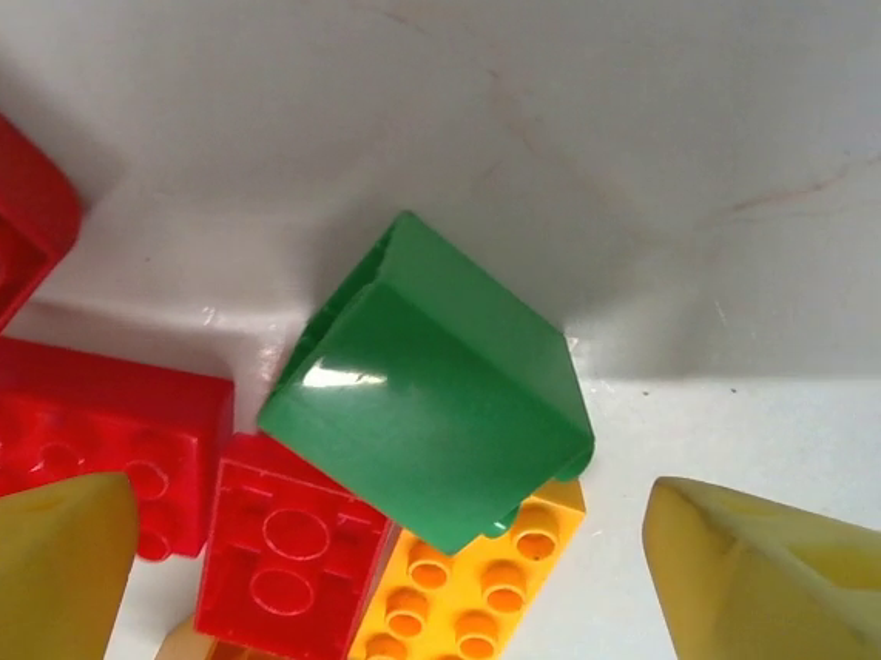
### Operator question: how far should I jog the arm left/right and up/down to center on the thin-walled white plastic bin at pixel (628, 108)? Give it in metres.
0.04 m right / 0.06 m up

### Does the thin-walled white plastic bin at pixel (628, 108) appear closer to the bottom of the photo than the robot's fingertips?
no

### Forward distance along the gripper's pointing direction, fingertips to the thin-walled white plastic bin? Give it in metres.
roughly 0.03 m

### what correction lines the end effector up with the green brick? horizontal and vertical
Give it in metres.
0.00 m right / 0.02 m up

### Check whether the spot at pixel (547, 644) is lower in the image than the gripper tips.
yes

